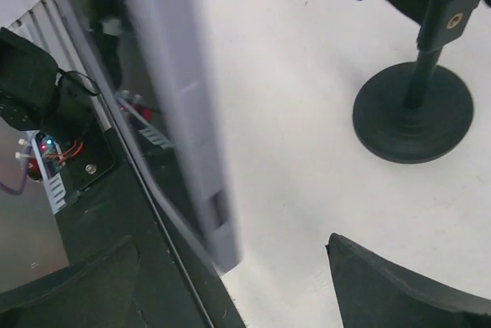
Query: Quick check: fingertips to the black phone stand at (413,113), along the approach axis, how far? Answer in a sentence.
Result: The forward distance from the fingertips along the gripper's pointing direction to the black phone stand at (413,113) is 195 mm.
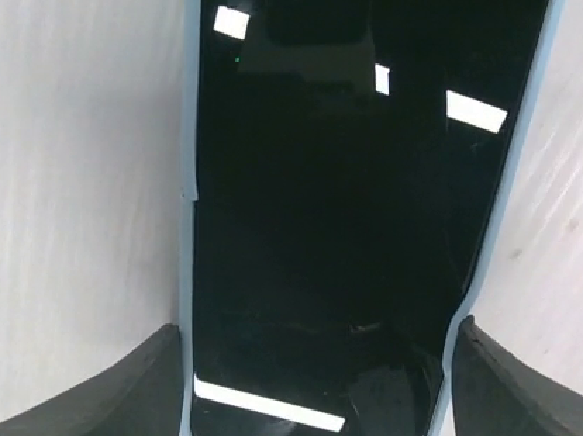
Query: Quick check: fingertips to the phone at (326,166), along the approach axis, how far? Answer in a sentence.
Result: The forward distance from the fingertips along the gripper's pointing direction to the phone at (326,166) is 16 mm.
